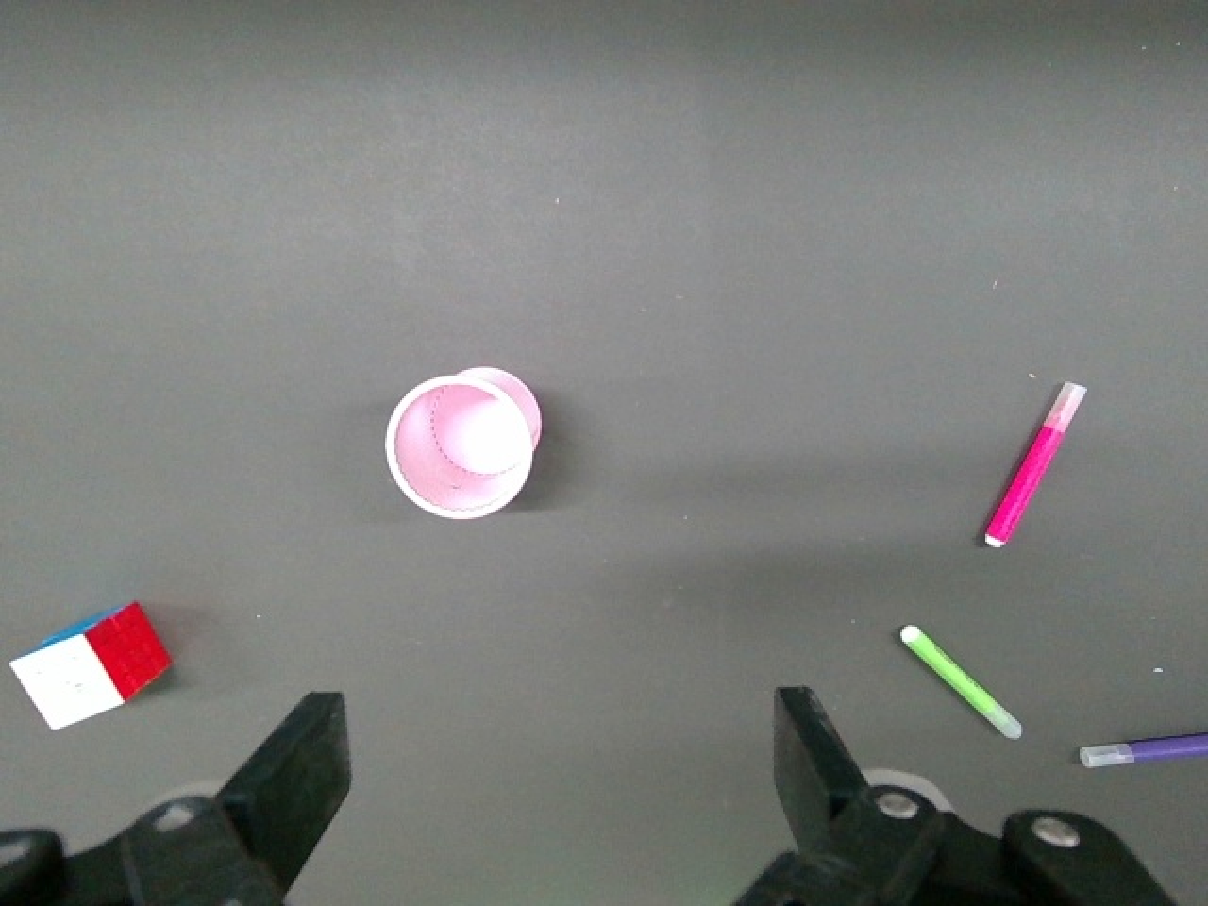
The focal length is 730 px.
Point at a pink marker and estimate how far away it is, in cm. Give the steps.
Location: (1033, 465)
Opposite edges: (993, 545), (1076, 386)
Span in pixels = sqrt((1076 - 993)^2 + (545 - 386)^2) = 179 px
Real span ≈ 13.1 cm
Distance from the camera = focal length * real span / span in pixels = 730 * 13.1 / 179 = 53.4 cm
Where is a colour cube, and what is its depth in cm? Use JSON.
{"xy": [91, 663], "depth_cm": 52.4}
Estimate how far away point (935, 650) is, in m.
0.571
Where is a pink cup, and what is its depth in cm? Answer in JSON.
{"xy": [457, 444], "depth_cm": 54.4}
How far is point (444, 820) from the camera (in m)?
0.617
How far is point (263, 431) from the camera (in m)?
0.547
